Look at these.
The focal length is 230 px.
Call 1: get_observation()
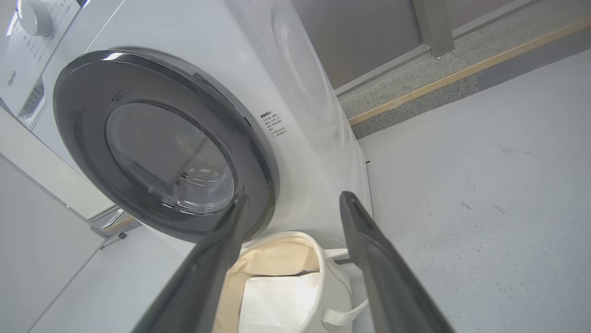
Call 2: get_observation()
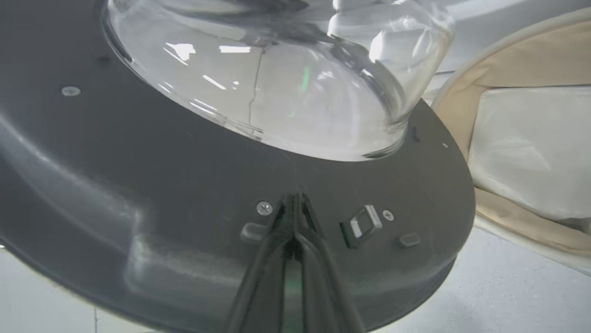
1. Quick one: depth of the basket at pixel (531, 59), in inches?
10.7 inches
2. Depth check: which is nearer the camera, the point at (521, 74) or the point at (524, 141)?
the point at (521, 74)
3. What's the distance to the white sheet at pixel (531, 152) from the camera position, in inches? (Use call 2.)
13.7 inches
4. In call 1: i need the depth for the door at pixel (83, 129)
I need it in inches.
17.9 inches
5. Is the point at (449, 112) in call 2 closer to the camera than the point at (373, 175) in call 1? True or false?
true
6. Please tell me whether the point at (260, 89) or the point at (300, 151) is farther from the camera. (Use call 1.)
the point at (300, 151)
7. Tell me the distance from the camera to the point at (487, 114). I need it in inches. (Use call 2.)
14.8 inches
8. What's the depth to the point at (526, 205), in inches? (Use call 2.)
13.6 inches
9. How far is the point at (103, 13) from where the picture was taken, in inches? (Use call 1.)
13.3 inches
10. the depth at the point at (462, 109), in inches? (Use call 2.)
15.0 inches
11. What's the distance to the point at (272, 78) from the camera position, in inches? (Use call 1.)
14.3 inches
